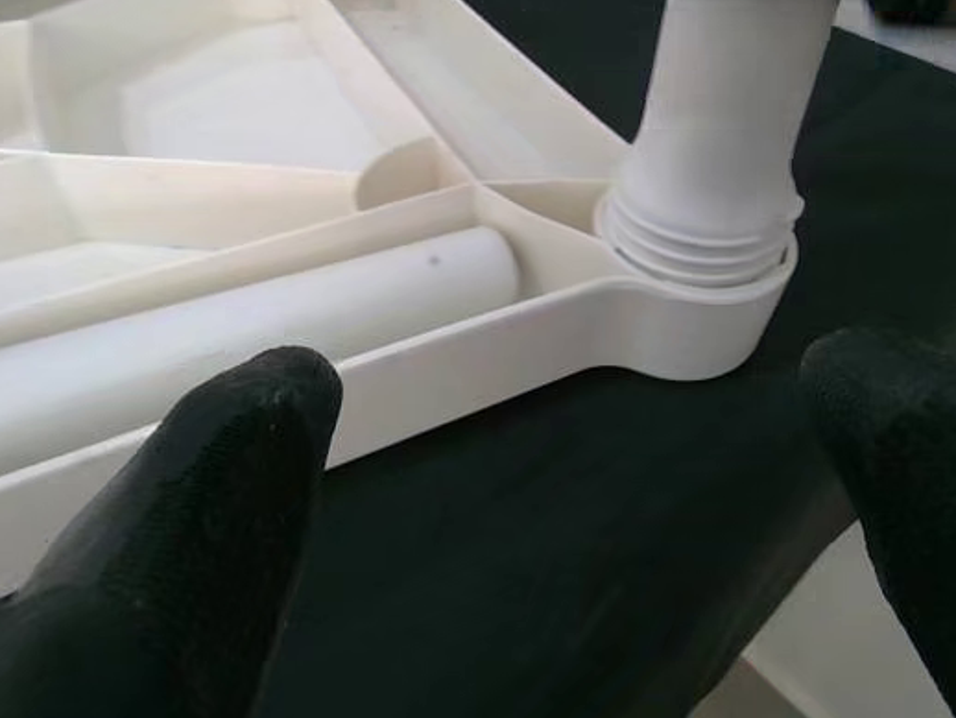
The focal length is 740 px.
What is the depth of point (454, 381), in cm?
17.3
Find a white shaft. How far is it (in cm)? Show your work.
Position in the image: (702, 207)
Opposite edges: (649, 99), (793, 143)
Span in the image = sqrt((793 - 649)**2 + (143 - 99)**2) = 151 px
True span ~ 3.4 cm
Depth = focal length * true span / span in the image = 740 * 3.4 / 151 = 16.7 cm
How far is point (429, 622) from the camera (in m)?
0.160
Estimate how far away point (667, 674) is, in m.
0.166
